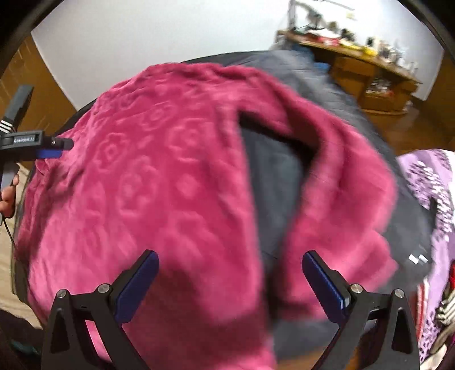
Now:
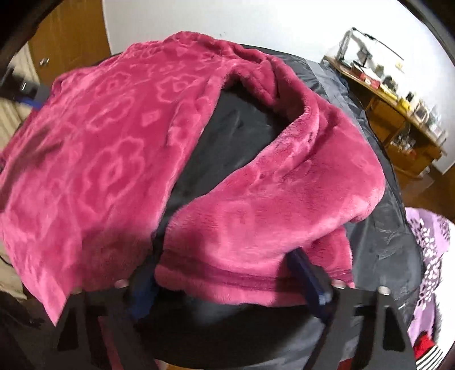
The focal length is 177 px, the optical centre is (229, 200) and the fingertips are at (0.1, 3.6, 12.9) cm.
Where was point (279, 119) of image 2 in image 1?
[295, 144]
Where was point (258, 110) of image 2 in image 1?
[270, 139]
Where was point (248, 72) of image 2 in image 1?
[252, 105]
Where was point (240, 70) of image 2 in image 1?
[243, 104]
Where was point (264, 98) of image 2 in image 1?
[276, 128]
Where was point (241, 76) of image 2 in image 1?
[246, 110]
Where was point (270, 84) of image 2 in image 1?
[278, 113]
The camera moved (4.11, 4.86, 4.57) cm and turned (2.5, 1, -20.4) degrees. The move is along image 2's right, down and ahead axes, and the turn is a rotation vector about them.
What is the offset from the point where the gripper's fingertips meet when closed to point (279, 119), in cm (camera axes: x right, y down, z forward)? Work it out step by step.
Same point in image 1: (295, 144)
Lens distortion: too large to triangulate
Estimated depth ≈ 21.4 cm
Right of the camera ≈ 6.8 cm
Down from the camera ≈ -10.9 cm
Offset = (right, down, depth) - fingertips = (6.8, -10.9, 21.4) - (0.1, 3.6, 12.9) = (6.7, -14.5, 8.5) cm
If I closed now, would that point be between the fingertips? no
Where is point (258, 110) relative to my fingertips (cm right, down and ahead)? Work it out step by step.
Same point in image 1: (270, 139)
Lens distortion: too large to triangulate
Estimated depth ≈ 21.9 cm
Right of the camera ≈ 4.0 cm
Down from the camera ≈ -12.3 cm
Offset = (right, down, depth) - fingertips = (4.0, -12.3, 21.9) - (0.1, 3.6, 12.9) = (3.9, -15.9, 9.0) cm
If I closed now, would that point be between the fingertips? no
